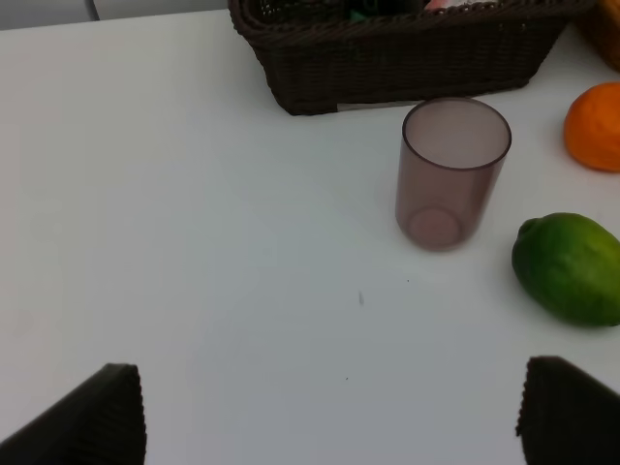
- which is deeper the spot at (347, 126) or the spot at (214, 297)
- the spot at (347, 126)
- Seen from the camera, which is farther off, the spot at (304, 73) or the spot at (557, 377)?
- the spot at (304, 73)
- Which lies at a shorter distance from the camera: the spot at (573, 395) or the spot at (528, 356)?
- the spot at (573, 395)
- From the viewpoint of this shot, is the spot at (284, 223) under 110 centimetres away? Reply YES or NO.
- YES
